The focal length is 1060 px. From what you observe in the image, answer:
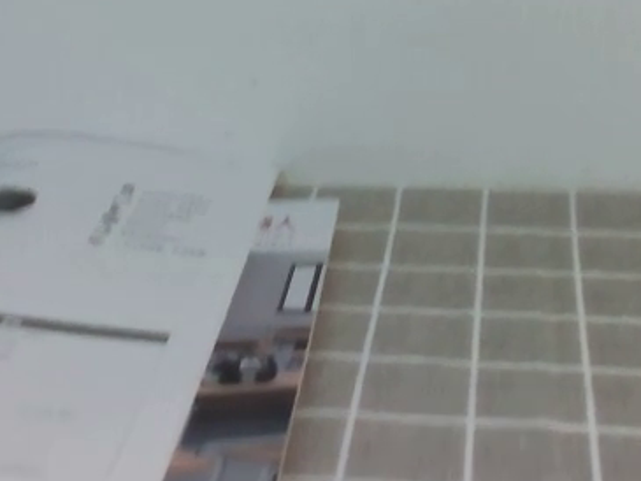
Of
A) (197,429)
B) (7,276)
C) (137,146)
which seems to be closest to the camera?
(197,429)

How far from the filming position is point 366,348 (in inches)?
18.39

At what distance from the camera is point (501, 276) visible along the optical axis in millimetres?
513

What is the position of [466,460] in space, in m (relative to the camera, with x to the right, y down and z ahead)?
(0.055, 0.083, 0.404)

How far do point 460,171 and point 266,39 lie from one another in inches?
5.10

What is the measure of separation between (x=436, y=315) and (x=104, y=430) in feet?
0.519

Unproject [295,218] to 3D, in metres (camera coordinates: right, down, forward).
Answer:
(-0.013, -0.012, 0.559)

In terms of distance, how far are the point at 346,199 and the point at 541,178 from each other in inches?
4.28

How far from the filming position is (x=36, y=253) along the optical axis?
1.703 ft

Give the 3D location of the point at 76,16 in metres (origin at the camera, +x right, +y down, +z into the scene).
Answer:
(-0.128, -0.118, 0.567)

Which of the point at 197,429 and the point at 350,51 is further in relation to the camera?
the point at 350,51

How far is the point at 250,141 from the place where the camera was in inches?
23.50

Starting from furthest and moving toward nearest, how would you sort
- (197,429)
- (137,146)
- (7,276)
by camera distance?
(137,146)
(7,276)
(197,429)

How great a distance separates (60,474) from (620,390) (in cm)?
22.1

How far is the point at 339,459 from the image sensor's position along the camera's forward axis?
0.408m

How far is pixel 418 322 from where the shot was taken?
1.586 ft

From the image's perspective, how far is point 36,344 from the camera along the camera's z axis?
17.99 inches

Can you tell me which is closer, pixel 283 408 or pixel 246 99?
pixel 283 408

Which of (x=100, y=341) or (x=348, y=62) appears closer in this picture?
(x=100, y=341)

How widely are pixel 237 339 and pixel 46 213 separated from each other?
0.147 meters

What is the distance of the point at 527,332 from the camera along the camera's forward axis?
472 millimetres

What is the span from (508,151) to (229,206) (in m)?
0.155

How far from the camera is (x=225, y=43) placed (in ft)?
1.849
